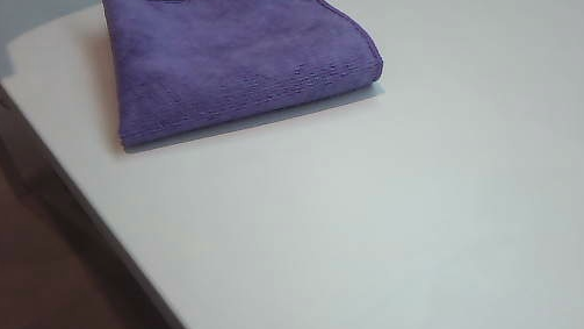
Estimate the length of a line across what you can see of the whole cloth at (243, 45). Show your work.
Physical span ≈ 14.6 cm
Endpoints: (114, 63), (364, 30)
Span in pixels = √((364 − 114)² + (63 − 30)²) = 252 px
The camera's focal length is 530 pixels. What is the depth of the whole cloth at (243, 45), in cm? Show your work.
Depth = focal length × physical span / span in pixels = 530 × 14.6 / 252 = 30.7 cm
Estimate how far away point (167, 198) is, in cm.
25.4
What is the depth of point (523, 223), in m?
0.247
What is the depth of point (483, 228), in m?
0.244
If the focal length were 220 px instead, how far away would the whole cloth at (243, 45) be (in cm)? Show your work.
Depth = focal length × physical span / span in pixels = 220 × 14.6 / 252 = 12.7 cm
